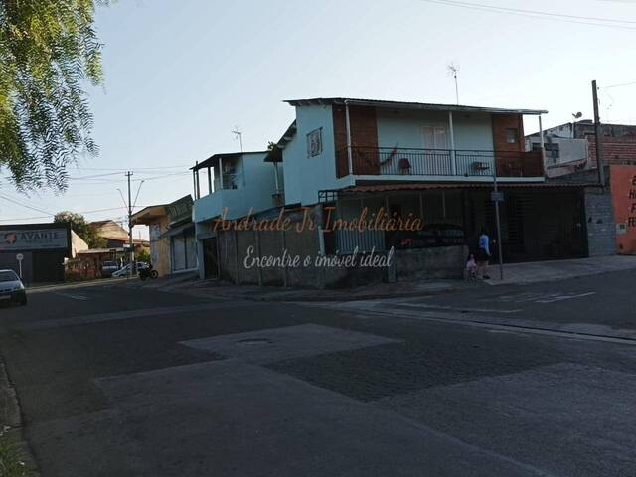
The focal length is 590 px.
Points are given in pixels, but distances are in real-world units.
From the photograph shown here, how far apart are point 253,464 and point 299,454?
37 centimetres

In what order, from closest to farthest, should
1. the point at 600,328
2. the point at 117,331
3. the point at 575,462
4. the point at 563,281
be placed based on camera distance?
the point at 575,462 < the point at 600,328 < the point at 117,331 < the point at 563,281

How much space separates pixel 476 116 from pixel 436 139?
92.2 inches

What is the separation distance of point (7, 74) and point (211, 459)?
10.9 feet

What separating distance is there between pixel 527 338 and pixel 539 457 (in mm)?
5335

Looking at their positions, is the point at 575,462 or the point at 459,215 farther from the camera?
the point at 459,215

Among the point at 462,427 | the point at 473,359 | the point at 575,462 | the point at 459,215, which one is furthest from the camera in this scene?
the point at 459,215

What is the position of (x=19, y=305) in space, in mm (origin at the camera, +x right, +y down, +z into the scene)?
(-11406, 2562, 22359)

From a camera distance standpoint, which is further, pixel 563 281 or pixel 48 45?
pixel 563 281

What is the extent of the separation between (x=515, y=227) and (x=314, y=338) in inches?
644

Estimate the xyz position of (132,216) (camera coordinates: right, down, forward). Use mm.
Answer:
(-16562, -1998, 52312)

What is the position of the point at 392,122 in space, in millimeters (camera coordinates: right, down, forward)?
(3118, -4876, 24656)

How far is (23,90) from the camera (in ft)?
15.3

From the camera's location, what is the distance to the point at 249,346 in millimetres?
9570

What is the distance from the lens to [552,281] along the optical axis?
691 inches

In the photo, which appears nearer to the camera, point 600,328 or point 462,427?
point 462,427

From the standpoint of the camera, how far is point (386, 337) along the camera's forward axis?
981 cm

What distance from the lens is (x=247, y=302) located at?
1866 cm

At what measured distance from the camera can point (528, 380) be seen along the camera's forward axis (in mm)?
6574

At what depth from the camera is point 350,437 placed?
15.8ft

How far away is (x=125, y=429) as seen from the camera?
17.9 feet

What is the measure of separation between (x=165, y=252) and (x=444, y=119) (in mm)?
27343

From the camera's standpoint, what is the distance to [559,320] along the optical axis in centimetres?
1087
